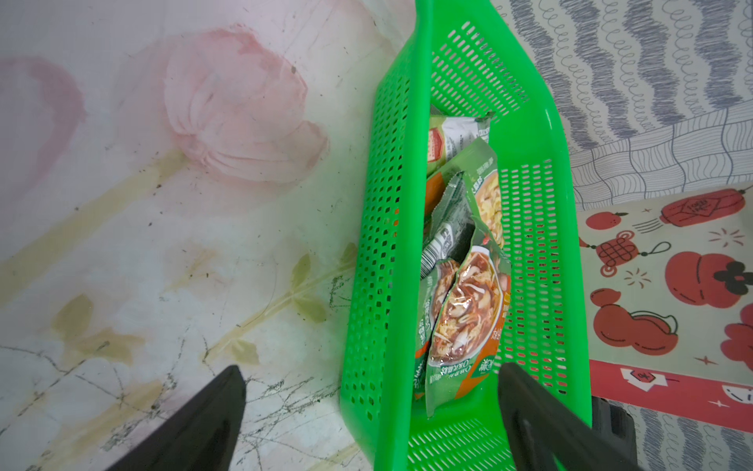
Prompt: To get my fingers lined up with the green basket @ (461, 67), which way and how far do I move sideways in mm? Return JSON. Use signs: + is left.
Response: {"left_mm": -92}

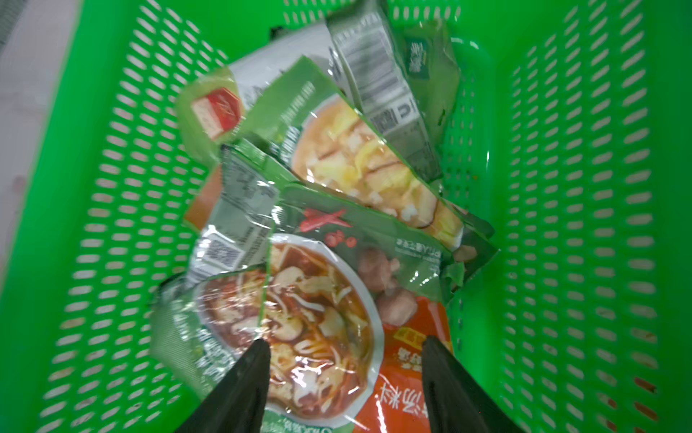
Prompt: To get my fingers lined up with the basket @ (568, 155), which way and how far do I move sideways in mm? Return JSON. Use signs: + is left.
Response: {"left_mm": -106}

